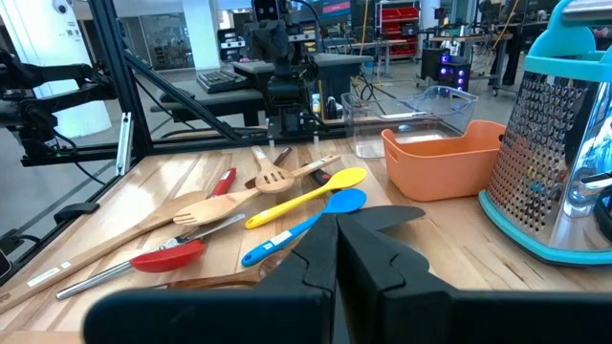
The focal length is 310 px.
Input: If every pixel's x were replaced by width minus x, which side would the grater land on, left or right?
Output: Left.
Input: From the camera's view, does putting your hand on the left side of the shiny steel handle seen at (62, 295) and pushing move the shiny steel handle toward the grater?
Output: Yes.
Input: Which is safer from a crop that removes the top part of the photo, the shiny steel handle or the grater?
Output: The shiny steel handle.
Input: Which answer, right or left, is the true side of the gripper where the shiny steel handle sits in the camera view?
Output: Left.
